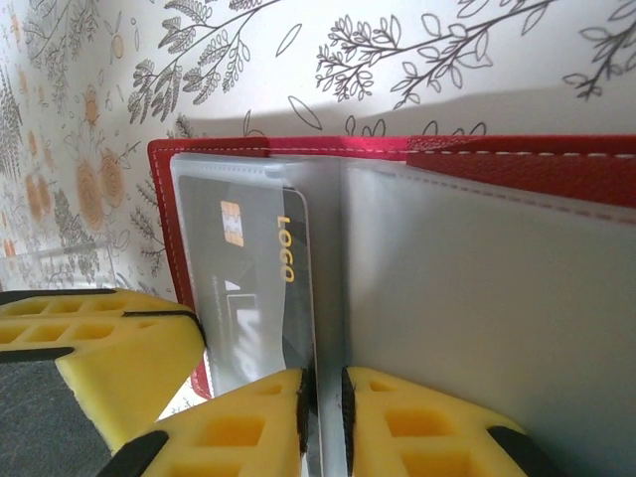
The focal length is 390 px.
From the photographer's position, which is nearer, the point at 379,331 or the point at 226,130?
the point at 379,331

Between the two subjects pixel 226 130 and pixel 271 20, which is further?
pixel 226 130

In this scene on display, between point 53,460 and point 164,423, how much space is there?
59mm

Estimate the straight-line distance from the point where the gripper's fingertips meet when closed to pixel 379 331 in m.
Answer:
0.02

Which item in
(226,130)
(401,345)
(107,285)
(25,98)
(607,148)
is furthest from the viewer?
(25,98)

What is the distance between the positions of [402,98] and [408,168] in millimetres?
16

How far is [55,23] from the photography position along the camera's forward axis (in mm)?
210

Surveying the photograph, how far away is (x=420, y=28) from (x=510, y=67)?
0.76 inches

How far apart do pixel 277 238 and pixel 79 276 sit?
0.24 meters

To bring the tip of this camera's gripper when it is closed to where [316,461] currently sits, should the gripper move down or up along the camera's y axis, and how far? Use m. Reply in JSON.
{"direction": "down", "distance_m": 0.023}

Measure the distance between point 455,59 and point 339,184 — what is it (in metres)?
0.03

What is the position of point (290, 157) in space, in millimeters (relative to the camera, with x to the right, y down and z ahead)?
(-8, -20, 96)

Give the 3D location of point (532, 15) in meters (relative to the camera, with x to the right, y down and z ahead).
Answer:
(0.034, -0.036, 0.061)

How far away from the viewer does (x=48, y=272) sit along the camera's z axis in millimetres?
341

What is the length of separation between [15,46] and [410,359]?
0.34m

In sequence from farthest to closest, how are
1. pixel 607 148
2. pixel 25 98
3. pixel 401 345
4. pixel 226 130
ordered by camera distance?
pixel 25 98, pixel 226 130, pixel 401 345, pixel 607 148

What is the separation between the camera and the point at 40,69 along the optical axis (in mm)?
244

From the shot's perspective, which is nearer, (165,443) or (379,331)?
(165,443)

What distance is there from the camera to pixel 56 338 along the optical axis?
112 millimetres

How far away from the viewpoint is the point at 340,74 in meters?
0.09

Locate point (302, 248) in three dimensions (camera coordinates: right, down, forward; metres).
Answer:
(-0.004, 0.002, 0.085)

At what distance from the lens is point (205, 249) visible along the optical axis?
116 mm

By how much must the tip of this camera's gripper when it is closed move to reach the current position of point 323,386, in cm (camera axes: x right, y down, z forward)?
(-0.1, 0.1, 0.2)

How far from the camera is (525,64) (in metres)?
0.06

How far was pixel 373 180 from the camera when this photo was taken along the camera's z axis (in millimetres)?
78

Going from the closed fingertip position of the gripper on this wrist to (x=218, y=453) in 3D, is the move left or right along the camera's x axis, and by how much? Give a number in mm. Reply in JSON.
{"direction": "left", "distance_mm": 17}

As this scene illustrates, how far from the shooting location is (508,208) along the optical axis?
6.2cm
